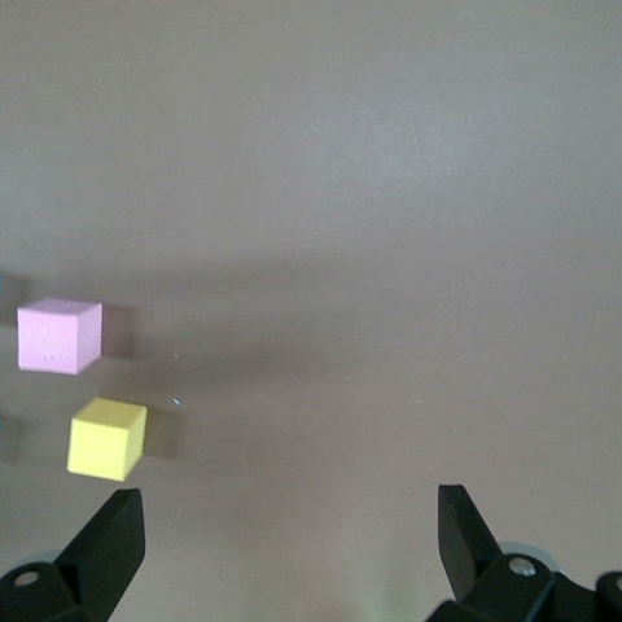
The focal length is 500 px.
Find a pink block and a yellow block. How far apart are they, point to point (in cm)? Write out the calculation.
Pink block: pixel (60, 331), depth ≈ 50.6 cm
Yellow block: pixel (109, 428), depth ≈ 53.1 cm
Difference in the image plane ≈ 11.1 cm
Depth difference = 53.1 - 50.6 = 2.5 cm
Total distance = √(difference in the image plane² + depth difference²) = √(11.1² + 2.5²) = 11.4 cm
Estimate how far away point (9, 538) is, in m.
0.628
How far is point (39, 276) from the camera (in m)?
0.553
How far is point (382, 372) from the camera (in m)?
0.576
